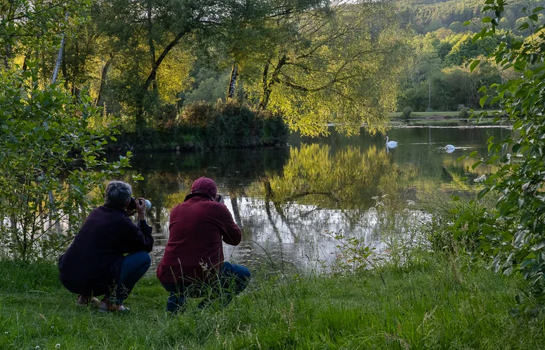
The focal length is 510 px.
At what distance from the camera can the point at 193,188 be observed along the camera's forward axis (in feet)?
16.6

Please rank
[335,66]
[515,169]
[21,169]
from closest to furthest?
[515,169] → [21,169] → [335,66]

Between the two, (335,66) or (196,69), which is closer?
(335,66)

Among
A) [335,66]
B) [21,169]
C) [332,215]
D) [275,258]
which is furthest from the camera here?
[335,66]

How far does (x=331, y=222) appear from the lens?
11.1 m

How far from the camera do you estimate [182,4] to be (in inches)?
1030

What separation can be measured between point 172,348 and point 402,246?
15.6ft

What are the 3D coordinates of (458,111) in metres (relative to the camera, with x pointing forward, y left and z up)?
(73.51, -26.68, 9.14)

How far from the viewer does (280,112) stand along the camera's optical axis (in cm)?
3337

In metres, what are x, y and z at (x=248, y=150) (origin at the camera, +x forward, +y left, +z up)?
(31.35, 1.48, 1.50)

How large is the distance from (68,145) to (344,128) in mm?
24110

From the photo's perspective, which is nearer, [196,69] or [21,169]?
[21,169]

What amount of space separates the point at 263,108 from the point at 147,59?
300 inches

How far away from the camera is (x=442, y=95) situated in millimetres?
76070

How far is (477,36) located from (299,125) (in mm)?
27359

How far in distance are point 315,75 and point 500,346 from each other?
2651 cm

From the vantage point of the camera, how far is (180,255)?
4805 mm

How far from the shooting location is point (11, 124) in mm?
5418

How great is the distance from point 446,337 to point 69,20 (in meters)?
10.9

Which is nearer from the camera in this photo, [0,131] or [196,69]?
[0,131]

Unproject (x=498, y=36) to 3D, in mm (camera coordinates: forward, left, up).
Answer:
(3346, -1477, 910)

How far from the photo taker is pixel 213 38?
28.0 metres

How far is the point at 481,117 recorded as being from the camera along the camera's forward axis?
3242mm
